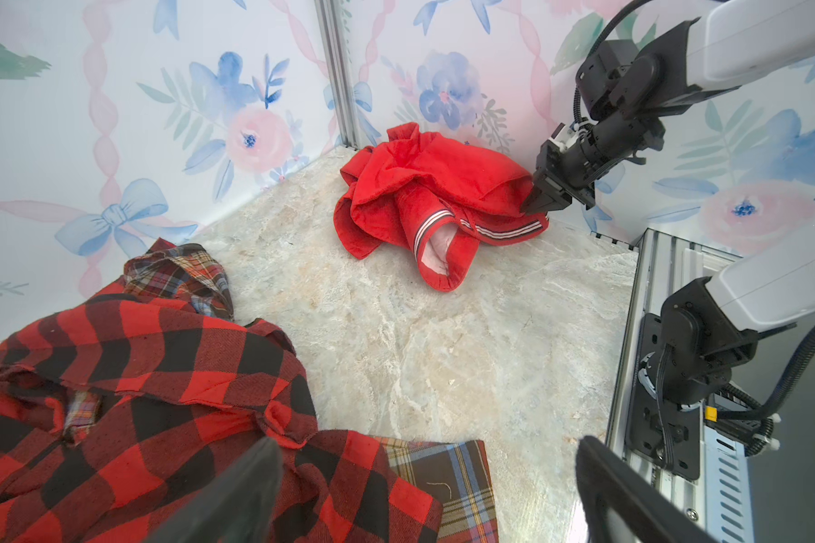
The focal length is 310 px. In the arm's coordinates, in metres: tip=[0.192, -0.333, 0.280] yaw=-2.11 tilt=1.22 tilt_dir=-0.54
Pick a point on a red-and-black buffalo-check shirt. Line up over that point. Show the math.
Red-and-black buffalo-check shirt: pixel (201, 385)
Going straight down, the gripper lands at: (427, 540)
Gap right in the picture ≈ -0.206 m
Gap up in the picture ≈ 0.098 m
Picture right, in the arm's axes = (cos(yaw), sin(yaw)) = (cos(-2.11), sin(-2.11)) = (-0.513, -0.858)
Picture up, in the arm's axes = (-sin(yaw), cos(yaw)) = (0.858, -0.513)
Move = gap right · picture right + gap up · picture up = -0.206 · (-0.513, -0.858) + 0.098 · (0.858, -0.513) = (0.190, 0.126) m
Goal = tip + move = (0.192, -0.333) + (0.190, 0.126) = (0.382, -0.207) m
Distance to move = √(0.190² + 0.126²) = 0.228 m
Already lined up (within 0.02 m)? 0.228 ≥ 0.02, so no
